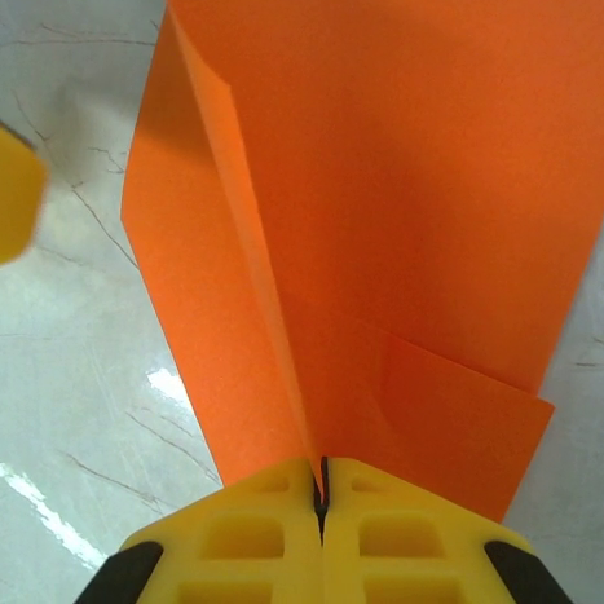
Prompt: how far is the paper located at (426, 177) in front of gripper along the direction its pointing
(Unit: millimeters) No need to be exact. Tell me briefly.
Response: 24 mm.

Prompt: I need to line up with the paper located at (426, 177). How far sideways (millimeters)? No need to be exact. Tell me briefly.
Response: 19 mm to the right, roughly.

Prompt: What's the gripper-frame vertical offset between the gripper's line and the paper located at (426, 177) (millimeters)? No need to be exact. Tell me briefly.
Response: That's 51 mm up, gripper frame.

